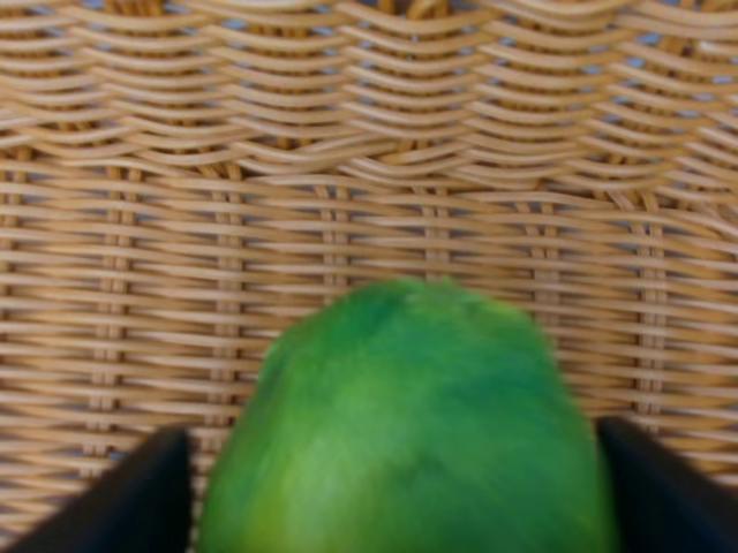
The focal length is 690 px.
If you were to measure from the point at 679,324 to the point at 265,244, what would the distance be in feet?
0.36

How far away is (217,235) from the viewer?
0.594 feet

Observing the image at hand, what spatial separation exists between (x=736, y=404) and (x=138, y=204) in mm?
163

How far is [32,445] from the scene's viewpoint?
17.6 cm

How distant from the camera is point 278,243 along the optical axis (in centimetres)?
18.1

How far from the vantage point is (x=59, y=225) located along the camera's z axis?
17.9 cm

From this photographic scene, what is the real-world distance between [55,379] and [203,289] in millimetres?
43

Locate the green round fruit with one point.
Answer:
(404,427)

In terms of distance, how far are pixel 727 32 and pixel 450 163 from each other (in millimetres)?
66

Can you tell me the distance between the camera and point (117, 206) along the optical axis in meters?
0.18

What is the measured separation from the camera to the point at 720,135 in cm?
17.2

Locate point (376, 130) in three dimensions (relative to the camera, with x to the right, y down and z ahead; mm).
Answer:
(2, -37, 171)

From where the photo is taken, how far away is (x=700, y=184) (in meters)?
0.18

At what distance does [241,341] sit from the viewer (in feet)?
0.58

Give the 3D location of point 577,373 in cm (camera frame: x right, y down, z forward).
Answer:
(5.5, 2.4, 18.2)
